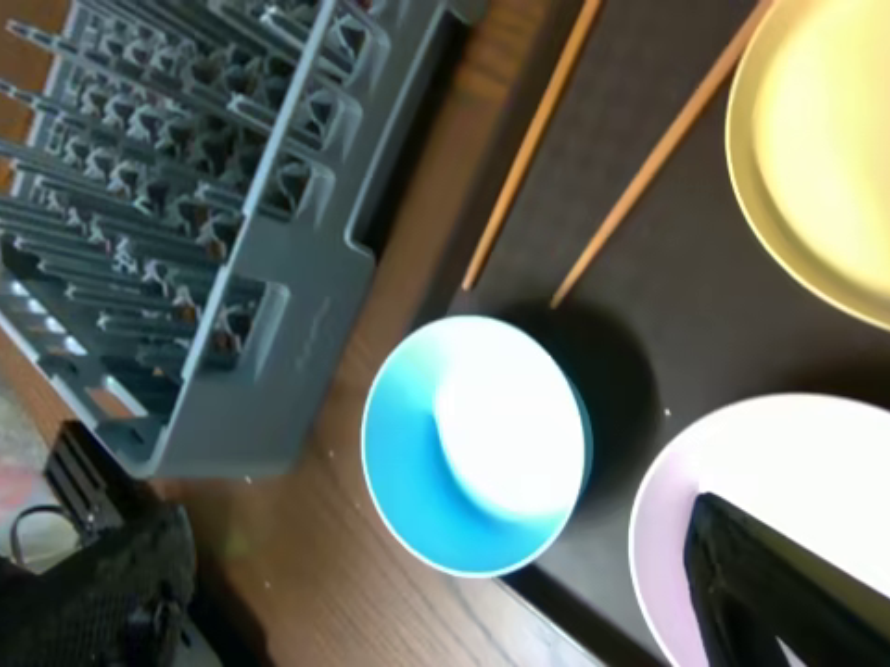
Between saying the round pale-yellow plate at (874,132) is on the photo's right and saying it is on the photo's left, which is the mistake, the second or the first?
the second
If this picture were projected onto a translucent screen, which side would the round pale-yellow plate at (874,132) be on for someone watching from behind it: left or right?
left
